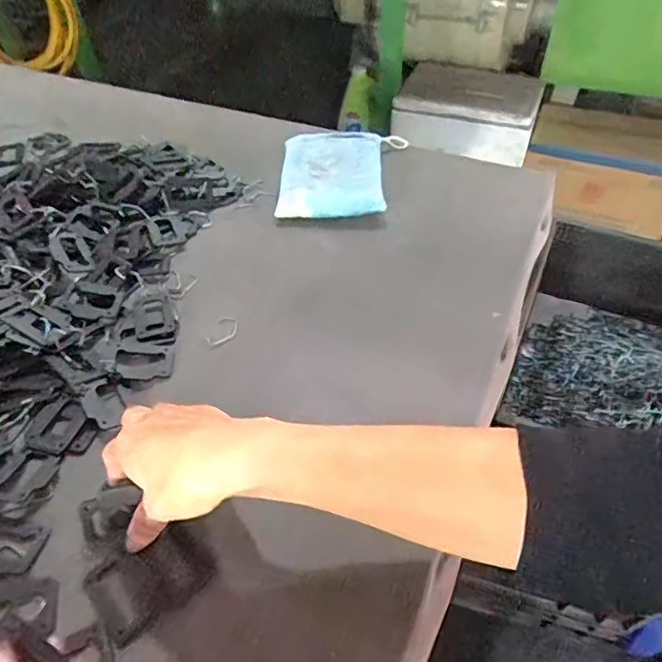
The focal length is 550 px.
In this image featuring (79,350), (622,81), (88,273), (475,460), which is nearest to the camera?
(475,460)

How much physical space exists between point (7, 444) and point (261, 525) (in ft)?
0.681

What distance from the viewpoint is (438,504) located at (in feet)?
0.936

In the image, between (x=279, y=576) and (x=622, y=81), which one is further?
(x=622, y=81)

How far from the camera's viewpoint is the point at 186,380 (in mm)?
516

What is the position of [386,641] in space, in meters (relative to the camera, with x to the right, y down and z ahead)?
(0.032, 0.178, 0.317)

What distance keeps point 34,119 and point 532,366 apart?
748mm

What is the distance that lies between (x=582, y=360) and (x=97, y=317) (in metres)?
0.524

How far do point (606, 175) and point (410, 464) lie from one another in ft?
5.330

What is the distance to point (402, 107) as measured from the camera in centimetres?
159.6

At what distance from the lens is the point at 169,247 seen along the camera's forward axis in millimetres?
576

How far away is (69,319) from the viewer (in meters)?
0.494

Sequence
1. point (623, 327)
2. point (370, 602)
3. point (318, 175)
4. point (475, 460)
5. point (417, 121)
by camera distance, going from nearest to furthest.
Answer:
point (475, 460)
point (370, 602)
point (318, 175)
point (623, 327)
point (417, 121)

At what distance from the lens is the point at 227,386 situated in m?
0.523

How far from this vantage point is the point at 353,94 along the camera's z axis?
1.739 meters

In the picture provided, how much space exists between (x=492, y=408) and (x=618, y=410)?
18.6cm

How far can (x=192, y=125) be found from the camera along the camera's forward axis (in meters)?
0.765

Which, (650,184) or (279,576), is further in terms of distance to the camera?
(650,184)

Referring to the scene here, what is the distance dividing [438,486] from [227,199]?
449 millimetres

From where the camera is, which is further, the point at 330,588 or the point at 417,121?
the point at 417,121

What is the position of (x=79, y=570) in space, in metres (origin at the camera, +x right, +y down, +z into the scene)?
(-0.159, 0.151, 0.350)

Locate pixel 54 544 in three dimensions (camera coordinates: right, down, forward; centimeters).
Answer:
(-18.0, 13.9, 36.1)

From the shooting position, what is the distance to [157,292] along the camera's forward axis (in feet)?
1.743
